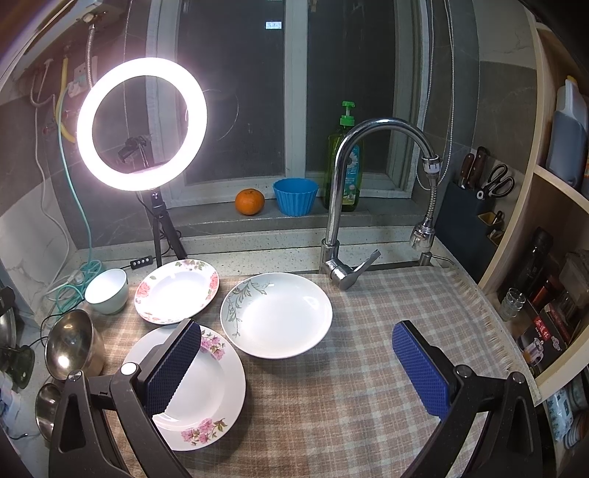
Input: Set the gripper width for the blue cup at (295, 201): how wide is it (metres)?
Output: Approximately 0.092 metres.
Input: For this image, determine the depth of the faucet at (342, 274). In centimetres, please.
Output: Somewhere near 41.0 centimetres.
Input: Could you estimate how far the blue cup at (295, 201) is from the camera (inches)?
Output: It's roughly 20.6 inches from the lens.
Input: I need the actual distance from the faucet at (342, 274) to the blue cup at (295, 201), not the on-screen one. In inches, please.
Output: Close to 8.5 inches.
